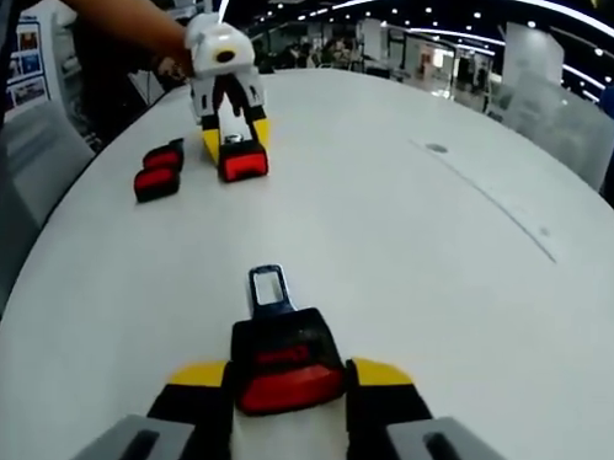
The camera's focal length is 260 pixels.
Pick the nearer of the spot at pixel [132, 124] and the spot at pixel [330, 443].
Answer: the spot at pixel [330, 443]
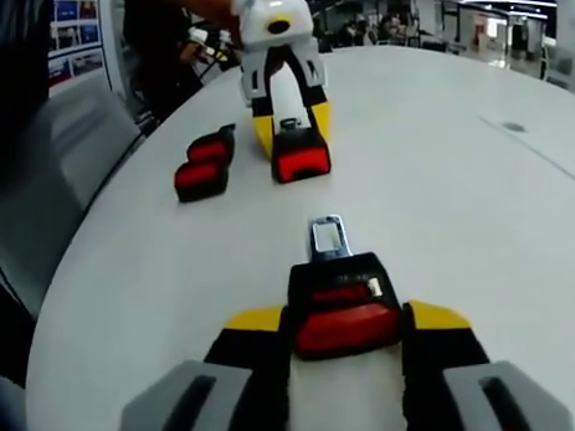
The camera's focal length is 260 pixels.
Pick the nearer of the spot at pixel [237, 108] and the spot at pixel [216, 160].
Answer: the spot at pixel [216, 160]
